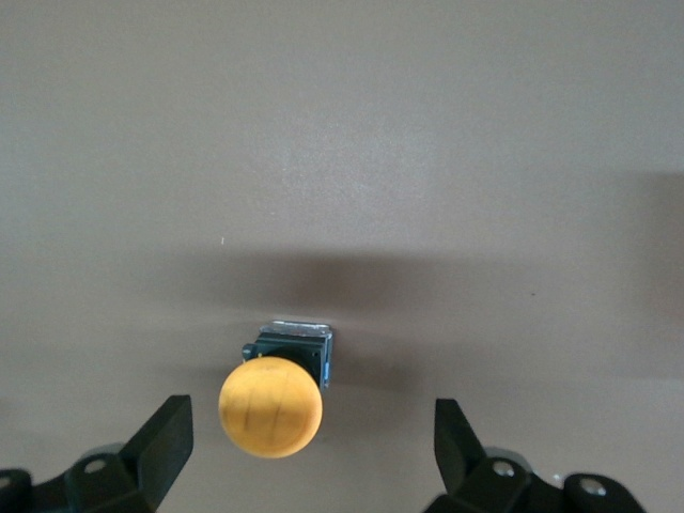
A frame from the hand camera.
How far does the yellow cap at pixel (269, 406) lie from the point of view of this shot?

approx. 15.2 cm

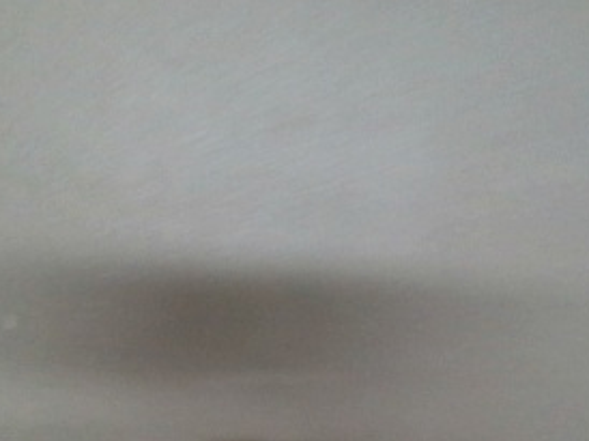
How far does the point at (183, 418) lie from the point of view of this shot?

approx. 22.9 cm

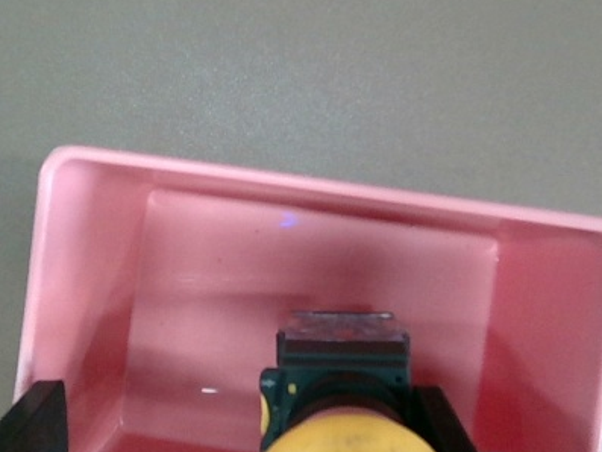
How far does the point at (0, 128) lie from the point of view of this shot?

approx. 20.9 cm

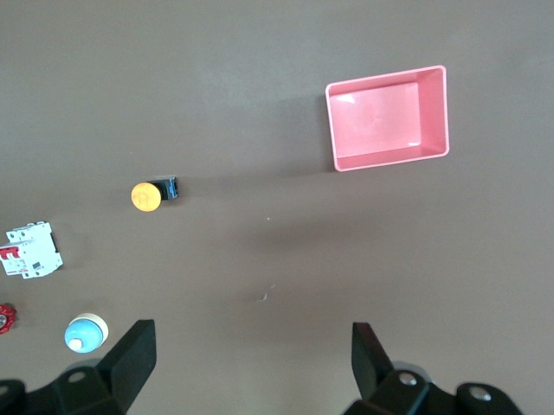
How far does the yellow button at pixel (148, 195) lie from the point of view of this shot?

approx. 43.8 cm

